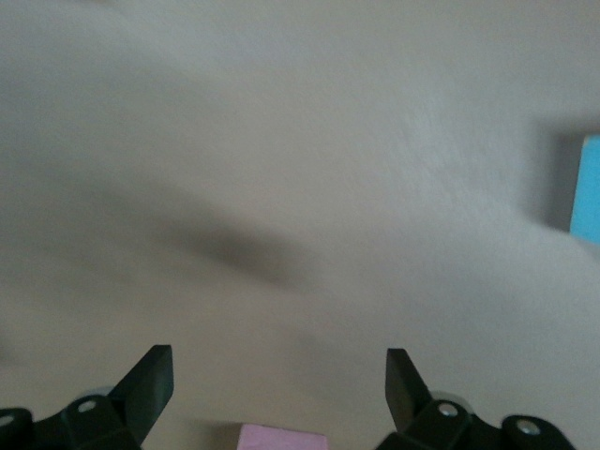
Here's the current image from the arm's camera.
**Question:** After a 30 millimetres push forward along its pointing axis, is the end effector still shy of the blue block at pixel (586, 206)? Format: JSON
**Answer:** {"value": true}

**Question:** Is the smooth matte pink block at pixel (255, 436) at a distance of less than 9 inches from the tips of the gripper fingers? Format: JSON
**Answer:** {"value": true}

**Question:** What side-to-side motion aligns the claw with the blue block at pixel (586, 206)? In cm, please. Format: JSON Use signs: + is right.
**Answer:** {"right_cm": 18.9}

